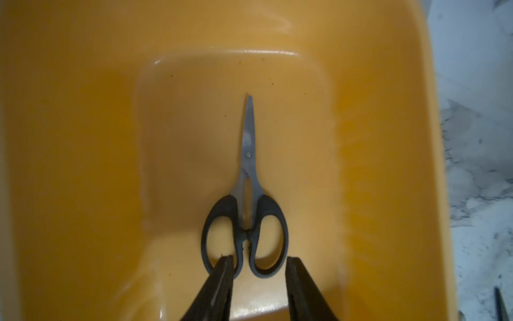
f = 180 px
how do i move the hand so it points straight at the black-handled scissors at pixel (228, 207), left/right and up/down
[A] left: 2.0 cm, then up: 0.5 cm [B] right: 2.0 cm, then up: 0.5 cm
[A] left: 2.0 cm, then up: 0.5 cm
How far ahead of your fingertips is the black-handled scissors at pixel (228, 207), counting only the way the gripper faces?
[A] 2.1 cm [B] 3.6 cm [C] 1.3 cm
[B] 3.6 cm
